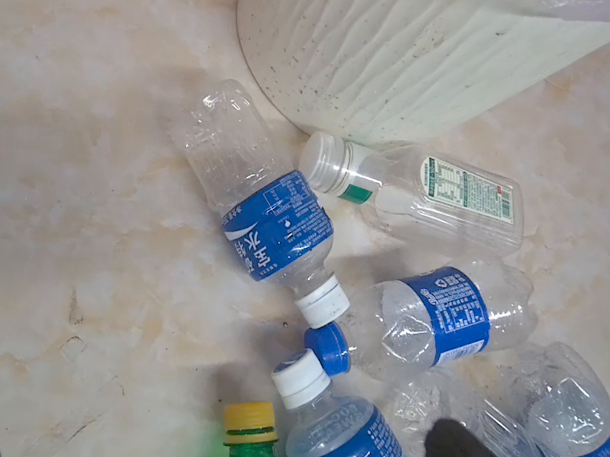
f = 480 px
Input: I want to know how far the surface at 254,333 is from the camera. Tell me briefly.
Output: Close to 33.8 centimeters.
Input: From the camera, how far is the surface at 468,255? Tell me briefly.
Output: Depth: 39.0 centimeters.
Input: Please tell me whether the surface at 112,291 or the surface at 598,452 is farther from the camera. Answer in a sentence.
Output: That's the surface at 598,452.
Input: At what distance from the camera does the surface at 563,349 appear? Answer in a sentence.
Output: The depth is 38.3 centimeters.
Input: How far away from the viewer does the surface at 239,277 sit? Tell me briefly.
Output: Around 34.4 centimeters.
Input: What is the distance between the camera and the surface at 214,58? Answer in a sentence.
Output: The camera is 38.0 centimeters from the surface at 214,58.
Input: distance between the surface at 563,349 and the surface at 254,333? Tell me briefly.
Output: Roughly 21.2 centimeters.
